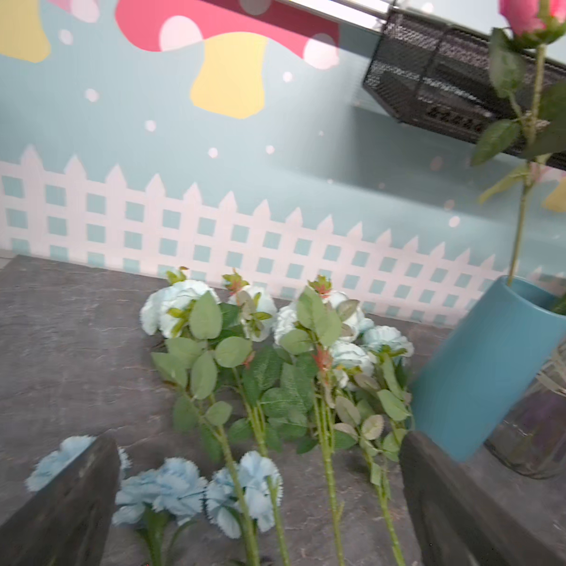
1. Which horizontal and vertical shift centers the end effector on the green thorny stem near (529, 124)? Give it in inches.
Right by 10.1 inches / up by 2.8 inches
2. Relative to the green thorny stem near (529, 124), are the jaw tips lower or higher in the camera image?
Lower
